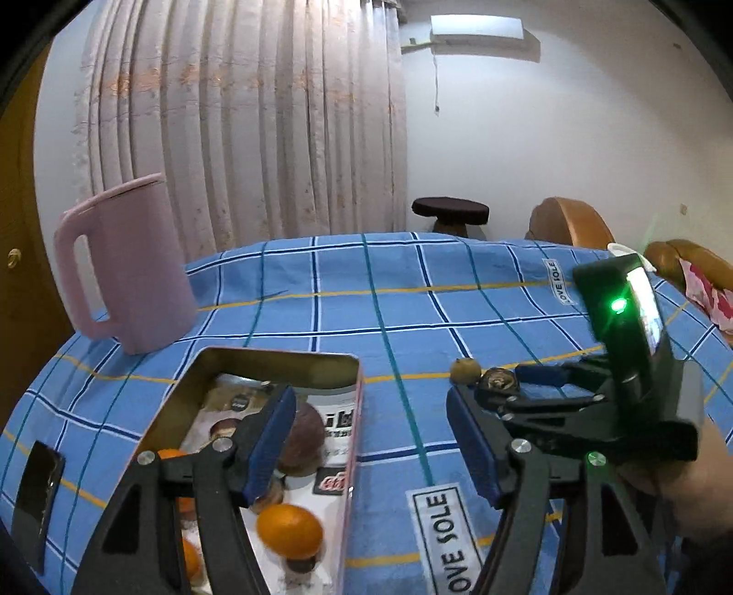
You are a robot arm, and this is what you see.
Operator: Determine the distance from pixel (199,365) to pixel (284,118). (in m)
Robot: 1.337 meters
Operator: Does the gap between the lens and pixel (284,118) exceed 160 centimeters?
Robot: No
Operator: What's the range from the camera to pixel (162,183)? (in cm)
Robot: 25.2 centimeters
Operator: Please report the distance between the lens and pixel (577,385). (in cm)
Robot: 17.9 centimeters
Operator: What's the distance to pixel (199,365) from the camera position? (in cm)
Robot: 21.7 centimeters
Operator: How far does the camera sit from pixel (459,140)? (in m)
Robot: 2.077 meters
